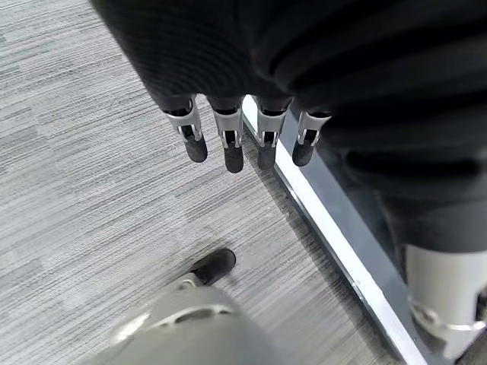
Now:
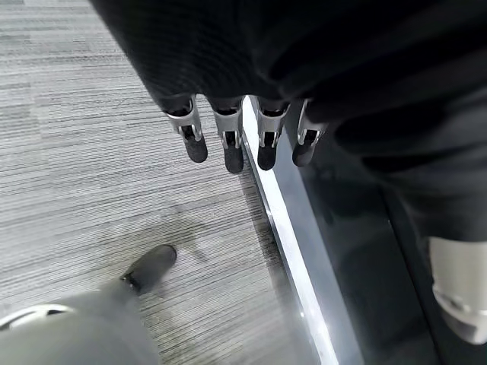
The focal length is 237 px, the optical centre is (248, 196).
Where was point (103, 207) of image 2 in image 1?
[122, 198]
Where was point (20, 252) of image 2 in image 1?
[60, 253]
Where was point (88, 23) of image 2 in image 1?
[66, 40]
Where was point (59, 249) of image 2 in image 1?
[94, 243]
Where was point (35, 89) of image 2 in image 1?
[36, 110]
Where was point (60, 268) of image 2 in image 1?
[98, 260]
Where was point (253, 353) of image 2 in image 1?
[294, 301]
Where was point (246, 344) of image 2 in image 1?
[284, 294]
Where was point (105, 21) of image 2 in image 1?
on the gripper
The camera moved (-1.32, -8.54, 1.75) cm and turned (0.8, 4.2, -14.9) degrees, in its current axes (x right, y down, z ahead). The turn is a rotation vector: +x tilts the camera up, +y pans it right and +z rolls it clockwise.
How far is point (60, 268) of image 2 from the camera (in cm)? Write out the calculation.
Same point in image 1: (98, 260)
Lens distortion: small
With the camera's turn undone = (98, 260) rotated by (-0.8, -4.2, 14.9) degrees = (59, 222)
Shift in y = 222 - 268 = -46 px
Pixels from centre = 222 - 196 = 26 px
Depth = (focal length * move down - pixels from centre * move ahead) / shift = (237 * (-8.54) - 26 * 1.75) / (-46) = (-2023.98 - 45.5) / (-46) = -2069.48 / (-46) = 45.0 cm
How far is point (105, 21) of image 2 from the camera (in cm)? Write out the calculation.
Same point in image 1: it moves with the camera, so can't triangulate
Depth ~ 5.7 cm
